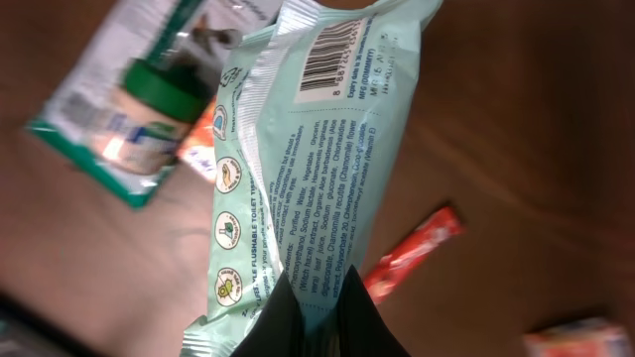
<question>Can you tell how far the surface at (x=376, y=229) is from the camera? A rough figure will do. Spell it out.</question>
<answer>Three hundred thirty-three millimetres.</answer>
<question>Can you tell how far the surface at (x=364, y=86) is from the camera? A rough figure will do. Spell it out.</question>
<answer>Eighty-six millimetres.</answer>
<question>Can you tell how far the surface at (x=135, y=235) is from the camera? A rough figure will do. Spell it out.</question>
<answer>Three hundred forty-five millimetres.</answer>
